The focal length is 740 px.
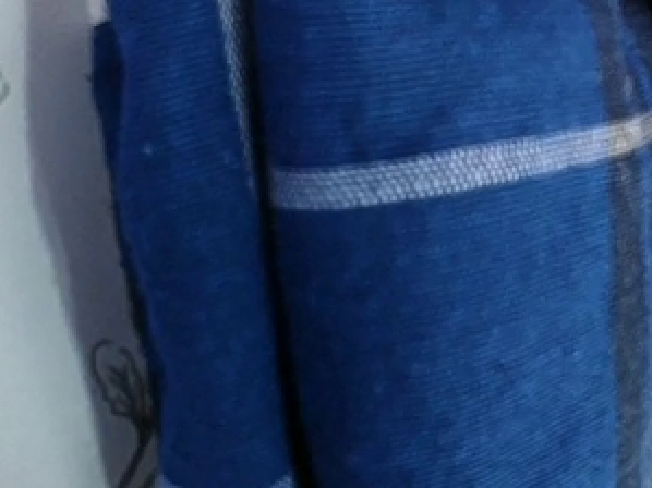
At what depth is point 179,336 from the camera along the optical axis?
0.060 metres

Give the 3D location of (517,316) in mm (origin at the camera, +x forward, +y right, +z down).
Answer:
(58, 15, 6)

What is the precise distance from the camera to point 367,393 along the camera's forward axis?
5.6 cm

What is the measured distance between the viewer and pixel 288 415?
2.45 inches

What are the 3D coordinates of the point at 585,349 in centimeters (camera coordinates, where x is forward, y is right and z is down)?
(6.3, 2.3, 0.9)

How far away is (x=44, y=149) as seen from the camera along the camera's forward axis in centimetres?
6.5

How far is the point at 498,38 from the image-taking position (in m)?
0.055

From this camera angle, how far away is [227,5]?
0.055m

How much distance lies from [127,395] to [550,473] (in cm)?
4.3

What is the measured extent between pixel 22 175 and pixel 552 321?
48 mm

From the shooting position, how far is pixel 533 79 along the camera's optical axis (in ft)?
0.186

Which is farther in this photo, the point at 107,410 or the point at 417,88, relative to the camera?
the point at 107,410

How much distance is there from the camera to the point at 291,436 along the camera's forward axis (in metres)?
0.062

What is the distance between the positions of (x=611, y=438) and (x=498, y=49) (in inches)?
1.55

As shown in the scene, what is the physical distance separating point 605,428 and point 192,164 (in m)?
0.045

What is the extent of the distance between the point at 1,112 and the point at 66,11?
0.011 meters

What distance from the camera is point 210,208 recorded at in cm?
5.7

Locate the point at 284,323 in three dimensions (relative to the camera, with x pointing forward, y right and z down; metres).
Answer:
(0.060, -0.003, 0.006)

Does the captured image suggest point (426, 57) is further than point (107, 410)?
No

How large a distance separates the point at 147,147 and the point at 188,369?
1.9cm
